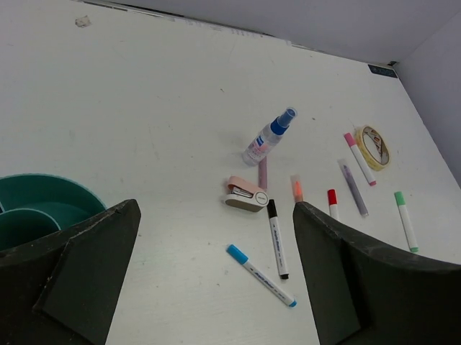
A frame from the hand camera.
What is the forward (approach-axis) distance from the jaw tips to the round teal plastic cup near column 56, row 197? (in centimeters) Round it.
About 9 cm along the axis.
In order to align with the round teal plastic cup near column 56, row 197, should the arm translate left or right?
It's left for the round teal plastic cup near column 56, row 197.
